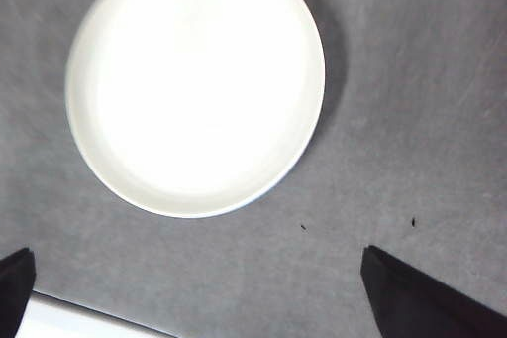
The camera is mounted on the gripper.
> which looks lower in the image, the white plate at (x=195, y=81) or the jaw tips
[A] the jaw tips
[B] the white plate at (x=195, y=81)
[A]
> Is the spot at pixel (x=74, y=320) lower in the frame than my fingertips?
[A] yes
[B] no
[A]
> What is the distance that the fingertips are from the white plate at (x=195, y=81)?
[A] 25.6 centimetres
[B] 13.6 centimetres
[A]
